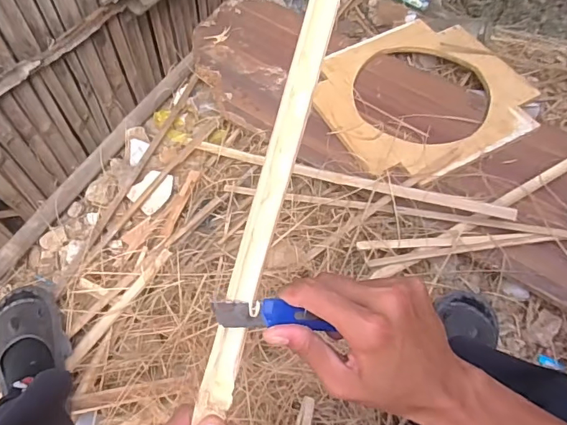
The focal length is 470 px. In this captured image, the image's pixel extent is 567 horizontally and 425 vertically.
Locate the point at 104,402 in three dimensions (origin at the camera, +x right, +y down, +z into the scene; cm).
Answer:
(-33.0, 35.0, 83.1)

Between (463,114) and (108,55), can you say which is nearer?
(108,55)

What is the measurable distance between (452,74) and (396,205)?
0.501 m

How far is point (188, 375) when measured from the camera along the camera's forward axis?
847 millimetres

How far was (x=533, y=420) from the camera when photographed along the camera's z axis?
0.345 meters

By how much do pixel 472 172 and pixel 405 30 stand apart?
1.575 ft

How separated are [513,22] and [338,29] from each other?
1.650 ft

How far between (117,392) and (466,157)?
2.928 ft

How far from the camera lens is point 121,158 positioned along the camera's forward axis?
1.117 m

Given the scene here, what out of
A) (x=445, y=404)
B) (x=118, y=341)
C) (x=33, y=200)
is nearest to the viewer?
(x=445, y=404)

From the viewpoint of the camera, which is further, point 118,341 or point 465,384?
point 118,341

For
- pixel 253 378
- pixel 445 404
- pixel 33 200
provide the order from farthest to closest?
pixel 33 200, pixel 253 378, pixel 445 404

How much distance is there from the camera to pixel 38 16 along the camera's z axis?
84.0 cm

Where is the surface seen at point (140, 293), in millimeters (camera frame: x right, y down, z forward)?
(-287, 163, 912)

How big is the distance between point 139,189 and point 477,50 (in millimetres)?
918

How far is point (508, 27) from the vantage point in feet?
4.632

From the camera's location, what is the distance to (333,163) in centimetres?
110.2

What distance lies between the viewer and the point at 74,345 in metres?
0.875

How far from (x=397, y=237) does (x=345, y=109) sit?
1.159ft

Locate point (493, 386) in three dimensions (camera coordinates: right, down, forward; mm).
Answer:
(147, 123, 347)

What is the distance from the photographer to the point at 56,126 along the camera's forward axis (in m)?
0.981

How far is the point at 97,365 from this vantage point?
0.869 m
